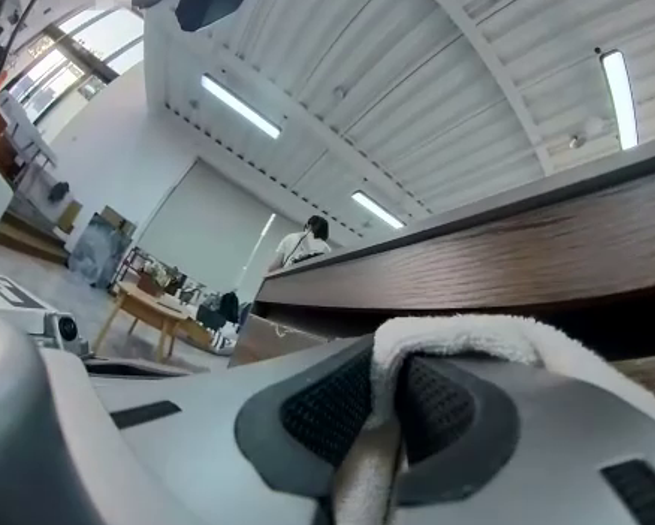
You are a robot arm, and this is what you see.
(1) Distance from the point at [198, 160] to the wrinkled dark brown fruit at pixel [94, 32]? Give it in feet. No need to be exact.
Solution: I can't tell, because I don't see any wrinkled dark brown fruit.
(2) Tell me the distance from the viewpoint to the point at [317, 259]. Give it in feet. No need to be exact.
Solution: 1 foot
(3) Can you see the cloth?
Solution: Yes
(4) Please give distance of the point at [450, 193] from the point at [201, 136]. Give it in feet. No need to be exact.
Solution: 15 feet
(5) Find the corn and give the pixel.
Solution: This photo doesn't show any corn.
